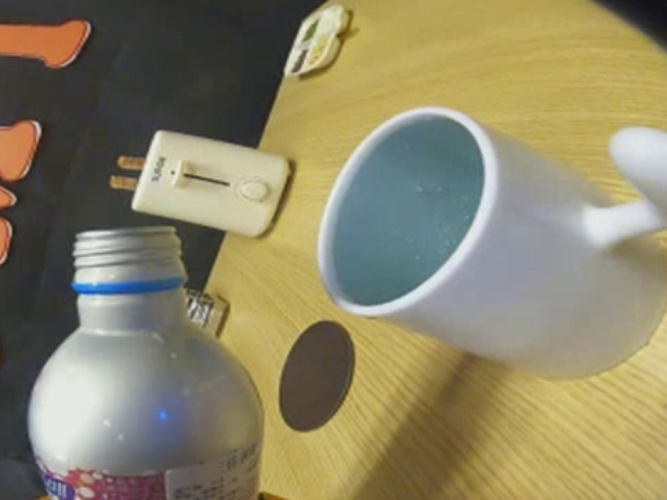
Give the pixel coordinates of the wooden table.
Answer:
(561, 478)

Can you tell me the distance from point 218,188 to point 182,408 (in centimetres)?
45.9

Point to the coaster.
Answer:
[316,375]

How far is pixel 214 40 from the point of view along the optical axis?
762 mm

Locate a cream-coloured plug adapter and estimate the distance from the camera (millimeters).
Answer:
[213, 183], 519 millimeters

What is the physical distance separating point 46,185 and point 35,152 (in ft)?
0.27

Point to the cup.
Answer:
[478, 243]

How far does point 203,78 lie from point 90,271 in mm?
796

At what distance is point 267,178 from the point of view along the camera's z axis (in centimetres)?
53.8

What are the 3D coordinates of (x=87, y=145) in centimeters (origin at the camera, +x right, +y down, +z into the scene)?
(-43.1, -24.5, 74.3)

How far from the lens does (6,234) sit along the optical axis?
733 millimetres

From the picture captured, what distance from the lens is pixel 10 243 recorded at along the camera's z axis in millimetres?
740

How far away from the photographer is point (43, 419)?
0.277 feet

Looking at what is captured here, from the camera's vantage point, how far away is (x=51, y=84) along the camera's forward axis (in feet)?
2.22

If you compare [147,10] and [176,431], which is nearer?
[176,431]

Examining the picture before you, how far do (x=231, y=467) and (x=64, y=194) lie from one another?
2.747 feet

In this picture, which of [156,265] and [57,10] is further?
[57,10]

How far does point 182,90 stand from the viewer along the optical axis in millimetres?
773

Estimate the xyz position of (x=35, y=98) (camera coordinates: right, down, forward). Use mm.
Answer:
(-500, -359, 672)

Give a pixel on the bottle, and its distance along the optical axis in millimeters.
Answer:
(147, 437), 85 millimeters

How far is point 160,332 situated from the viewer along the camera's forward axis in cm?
10.2
